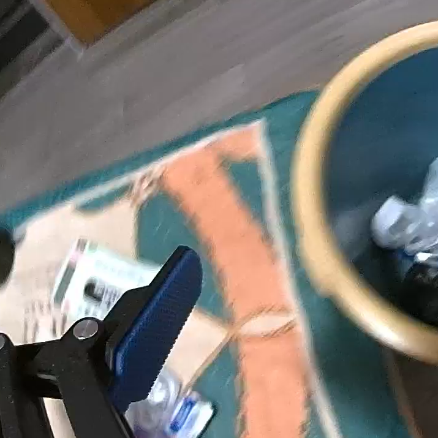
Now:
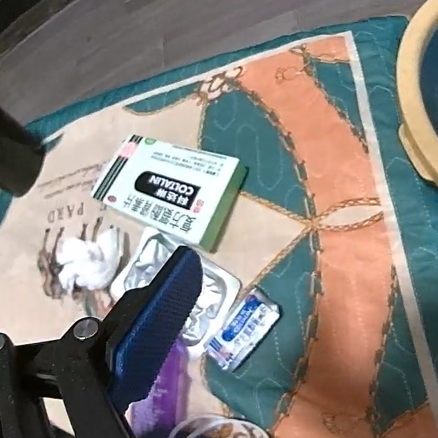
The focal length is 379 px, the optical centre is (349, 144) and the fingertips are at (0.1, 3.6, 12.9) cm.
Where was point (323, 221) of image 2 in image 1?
[242, 328]
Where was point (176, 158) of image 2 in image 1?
[113, 268]
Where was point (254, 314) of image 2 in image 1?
[192, 411]
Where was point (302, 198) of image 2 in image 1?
[223, 305]
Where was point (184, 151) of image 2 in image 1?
[119, 261]
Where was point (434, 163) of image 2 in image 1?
[331, 278]
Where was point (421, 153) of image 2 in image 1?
[318, 269]
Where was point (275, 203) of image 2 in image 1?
[202, 308]
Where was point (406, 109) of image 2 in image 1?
[302, 222]
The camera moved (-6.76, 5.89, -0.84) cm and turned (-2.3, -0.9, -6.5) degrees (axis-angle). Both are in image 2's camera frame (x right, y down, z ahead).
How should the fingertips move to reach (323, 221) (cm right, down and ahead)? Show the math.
Same point in image 1: (242, 328)
Lens distortion: too large to triangulate
Depth ≈ 24.9 cm
Right of the camera = (x − centre x) × depth / focal length = (323 − 349) × 24.9 / 379 = -1.7 cm
Down from the camera = (y − centre y) × depth / focal length = (221 − 144) × 24.9 / 379 = 5.1 cm
Offset = (right, down, depth) − fingertips = (-1.7, 5.1, 24.9) − (0.1, 3.6, 12.9) = (-1.8, 1.5, 12.0) cm
Would the fingertips close on that exact spot? no
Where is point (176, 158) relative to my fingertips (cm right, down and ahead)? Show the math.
Same point in image 1: (113, 268)
Lens distortion: too large to triangulate
Depth ≈ 27.5 cm
Right of the camera ≈ -13.6 cm
Down from the camera ≈ 1.1 cm
Offset = (right, down, depth) − fingertips = (-13.6, 1.1, 27.5) − (0.1, 3.6, 12.9) = (-13.7, -2.5, 14.6) cm
Would the fingertips close on that exact spot? no
